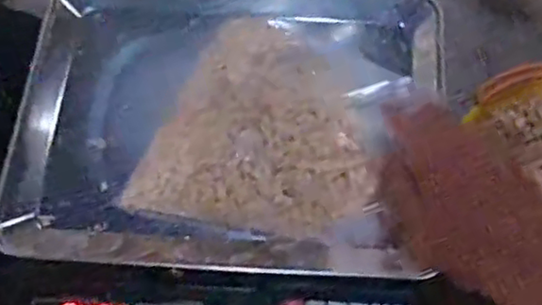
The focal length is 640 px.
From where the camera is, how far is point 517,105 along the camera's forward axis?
529mm

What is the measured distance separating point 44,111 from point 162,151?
0.392ft

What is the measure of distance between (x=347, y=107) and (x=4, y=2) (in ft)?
1.258

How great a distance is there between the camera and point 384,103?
499 millimetres

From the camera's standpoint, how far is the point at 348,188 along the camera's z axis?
0.492m

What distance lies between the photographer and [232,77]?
1.544 ft

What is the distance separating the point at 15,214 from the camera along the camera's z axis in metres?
0.498

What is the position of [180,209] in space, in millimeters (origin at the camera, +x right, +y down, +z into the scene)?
(-63, 40, 470)

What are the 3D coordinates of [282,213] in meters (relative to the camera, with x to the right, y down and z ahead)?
(0.010, 0.044, 0.474)

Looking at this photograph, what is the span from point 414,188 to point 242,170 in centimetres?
13.9

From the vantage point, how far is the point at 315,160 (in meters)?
0.486

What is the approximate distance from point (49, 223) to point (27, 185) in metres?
0.034

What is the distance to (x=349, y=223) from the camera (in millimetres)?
490

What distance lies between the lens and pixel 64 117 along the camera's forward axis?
53.0 cm

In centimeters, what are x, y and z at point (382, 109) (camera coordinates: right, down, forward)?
(9.0, -3.5, 49.9)

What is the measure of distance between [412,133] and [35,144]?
0.296 m

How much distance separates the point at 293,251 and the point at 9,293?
226 mm

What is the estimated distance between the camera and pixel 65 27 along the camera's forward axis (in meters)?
0.549
